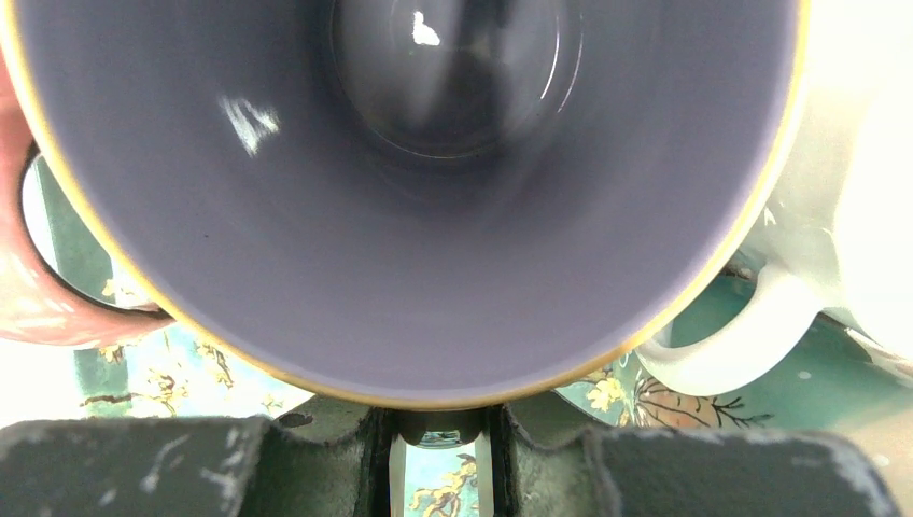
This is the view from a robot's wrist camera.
Q1. Turn this photo 90° to the right: does the white mug at (x=850, y=215) end up above or below the pink mug at (x=43, y=291)? Answer in JSON.
A1. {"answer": "below"}

Q2. In this photo, which way should my eyes move to go from the white mug at (x=850, y=215) to the pink mug at (x=43, y=291), left or right? Answer in JSON.
A2. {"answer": "left"}

Q3. Right or left: which direction should I push the tray at (x=819, y=377) to widen its gap from the photo's centre line? Answer in JSON.
A3. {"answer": "right"}

